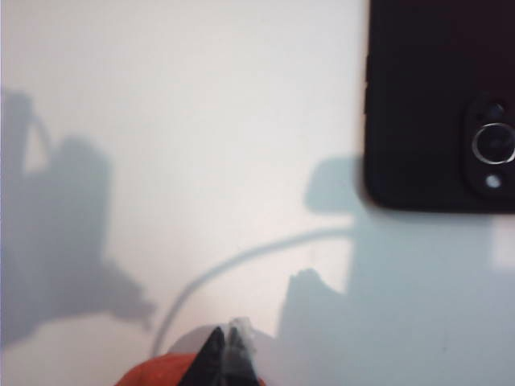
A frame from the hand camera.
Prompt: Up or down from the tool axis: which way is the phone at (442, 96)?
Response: up

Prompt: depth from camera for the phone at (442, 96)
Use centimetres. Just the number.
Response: 13.5

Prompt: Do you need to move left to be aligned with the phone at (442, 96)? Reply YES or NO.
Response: NO.

